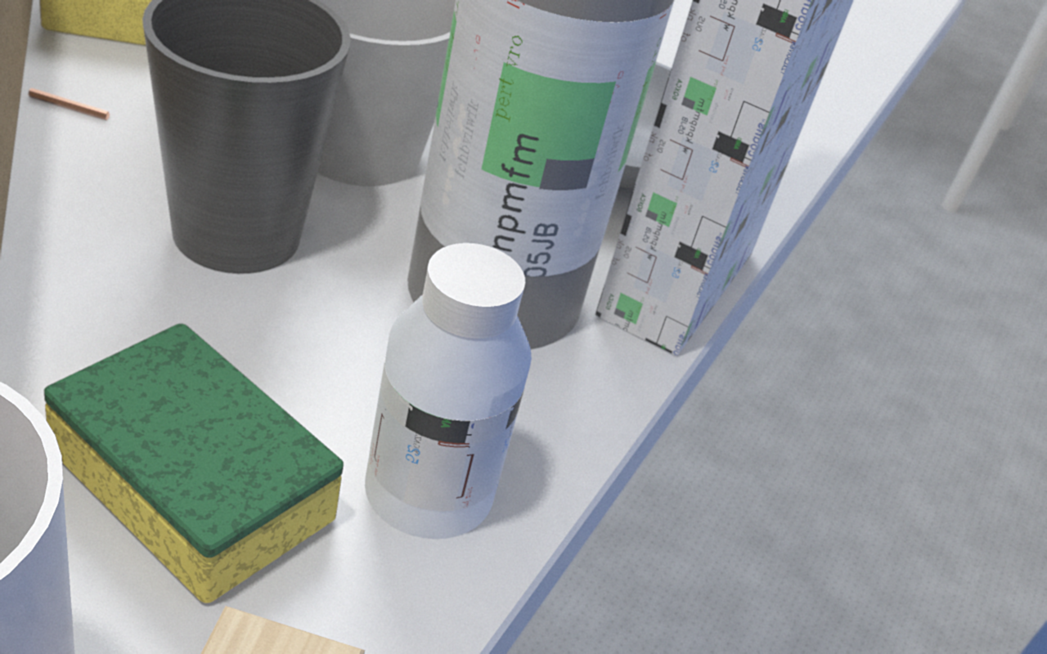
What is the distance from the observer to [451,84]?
45.2cm

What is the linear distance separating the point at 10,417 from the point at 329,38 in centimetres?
23.7

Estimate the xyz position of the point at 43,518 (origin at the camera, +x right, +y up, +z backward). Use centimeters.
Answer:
(-10.5, -4.2, -27.3)

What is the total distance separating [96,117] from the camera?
571 millimetres

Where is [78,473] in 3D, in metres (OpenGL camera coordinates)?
(-0.148, -0.049, -0.413)

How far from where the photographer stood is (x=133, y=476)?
38.6 centimetres

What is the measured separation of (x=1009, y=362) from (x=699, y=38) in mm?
1575

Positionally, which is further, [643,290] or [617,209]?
[617,209]

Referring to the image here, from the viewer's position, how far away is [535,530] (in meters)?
0.440

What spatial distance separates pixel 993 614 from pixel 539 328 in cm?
117.5

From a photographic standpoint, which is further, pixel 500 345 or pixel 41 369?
pixel 41 369

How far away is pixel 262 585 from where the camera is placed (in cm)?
40.0

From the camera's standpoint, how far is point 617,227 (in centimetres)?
58.8

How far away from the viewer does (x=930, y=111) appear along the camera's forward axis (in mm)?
2423

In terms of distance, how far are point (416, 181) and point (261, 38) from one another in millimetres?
109

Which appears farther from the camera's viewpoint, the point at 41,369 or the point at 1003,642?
the point at 1003,642

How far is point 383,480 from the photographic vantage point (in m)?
0.420
